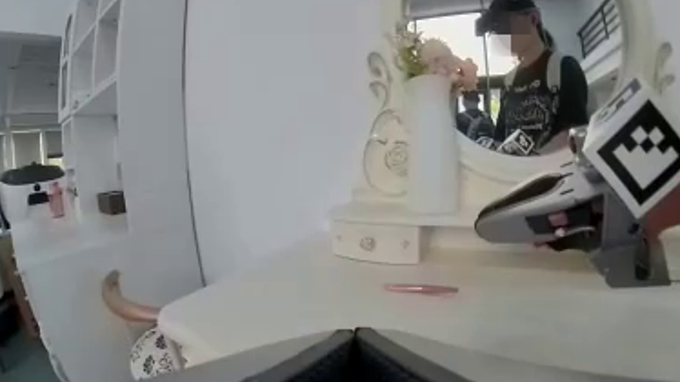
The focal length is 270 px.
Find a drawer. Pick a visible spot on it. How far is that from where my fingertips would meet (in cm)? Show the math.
Where the fingertips would meet: pixel (371, 329), depth ≈ 11.0 cm
Drawer: pixel (353, 239), depth ≈ 50.1 cm
Forward = object depth - fingertip depth = 50.1 - 11.0 = 39.1 cm
Right of the fingertips ≈ -0.7 cm
Down from the fingertips ≈ 1.3 cm
Total distance = √(forward² + right² + down²) = √(39.1² + (-0.7)² + 1.3²) = 39.1 cm
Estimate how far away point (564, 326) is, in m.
0.261
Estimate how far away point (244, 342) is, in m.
0.279
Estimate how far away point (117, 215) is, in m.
1.028
